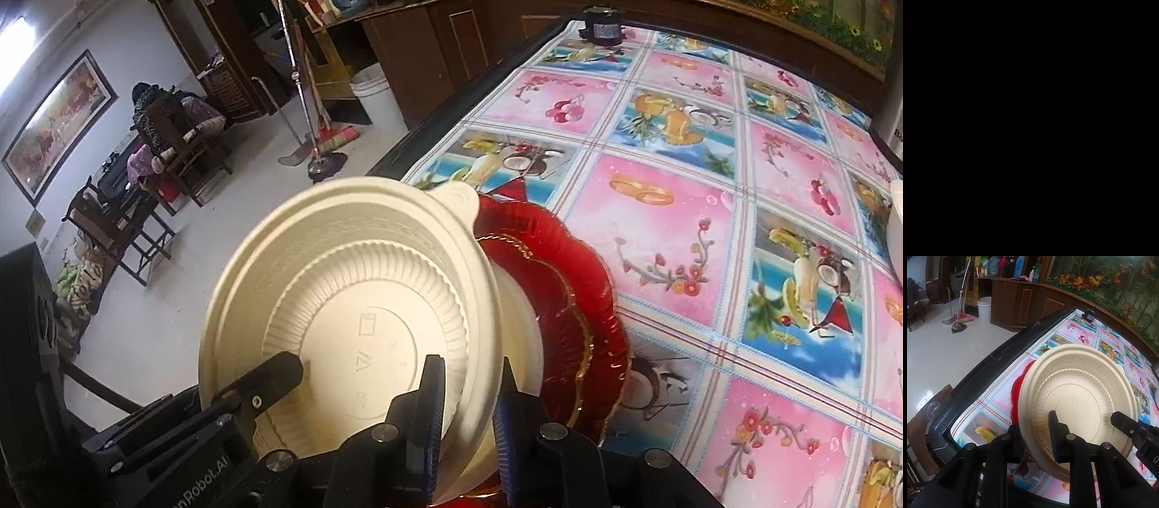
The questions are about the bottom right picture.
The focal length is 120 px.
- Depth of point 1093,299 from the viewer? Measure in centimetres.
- It's about 94.9 centimetres away.
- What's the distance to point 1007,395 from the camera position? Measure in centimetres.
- The depth is 19.5 centimetres.
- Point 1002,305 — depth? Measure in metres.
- 1.306 metres or so.
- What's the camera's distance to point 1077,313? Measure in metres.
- 0.524 metres.
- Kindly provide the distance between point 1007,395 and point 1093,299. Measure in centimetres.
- approx 137.9 centimetres
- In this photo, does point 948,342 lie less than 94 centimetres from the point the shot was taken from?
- No
